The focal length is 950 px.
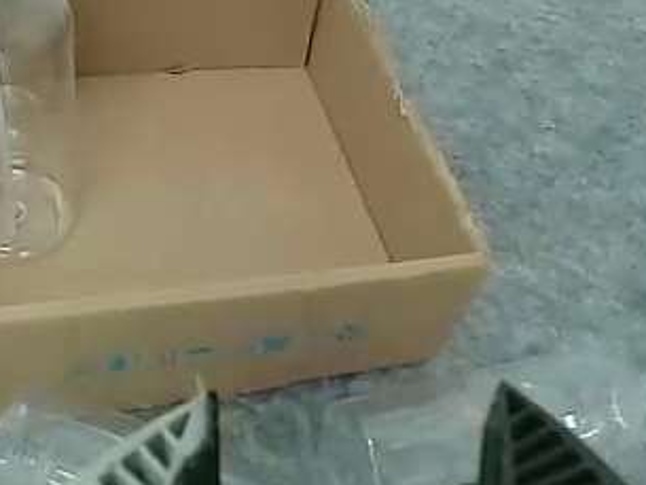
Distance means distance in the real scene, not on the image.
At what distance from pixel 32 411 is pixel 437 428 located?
14.1cm

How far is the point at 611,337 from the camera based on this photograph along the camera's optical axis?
1.274 feet

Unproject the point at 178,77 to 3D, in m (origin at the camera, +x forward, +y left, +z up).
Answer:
(0.434, 0.065, 0.074)

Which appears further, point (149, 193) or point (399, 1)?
point (399, 1)

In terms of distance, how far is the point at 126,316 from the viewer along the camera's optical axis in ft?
0.94

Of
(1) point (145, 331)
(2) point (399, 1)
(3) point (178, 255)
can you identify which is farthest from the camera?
(2) point (399, 1)

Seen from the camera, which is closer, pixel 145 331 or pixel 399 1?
pixel 145 331

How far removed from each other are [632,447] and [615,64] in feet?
0.71

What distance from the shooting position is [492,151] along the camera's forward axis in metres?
0.44

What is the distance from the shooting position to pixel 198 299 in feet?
0.95

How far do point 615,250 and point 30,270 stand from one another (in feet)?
0.80

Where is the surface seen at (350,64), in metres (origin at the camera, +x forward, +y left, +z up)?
(0.409, -0.012, 0.076)

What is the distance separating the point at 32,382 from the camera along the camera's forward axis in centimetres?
29.9

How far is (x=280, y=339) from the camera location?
0.32m

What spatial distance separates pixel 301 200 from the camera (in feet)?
1.32

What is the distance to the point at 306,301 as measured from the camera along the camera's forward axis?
0.30m

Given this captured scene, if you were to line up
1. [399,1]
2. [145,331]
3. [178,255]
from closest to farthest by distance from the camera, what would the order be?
1. [145,331]
2. [178,255]
3. [399,1]

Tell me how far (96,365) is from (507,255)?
0.616ft

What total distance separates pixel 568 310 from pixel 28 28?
235 millimetres

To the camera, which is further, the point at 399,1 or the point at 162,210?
the point at 399,1

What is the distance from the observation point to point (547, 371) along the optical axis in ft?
1.22

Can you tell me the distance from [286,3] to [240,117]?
54 millimetres

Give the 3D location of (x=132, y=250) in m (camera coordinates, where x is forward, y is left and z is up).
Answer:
(0.371, 0.074, -0.003)
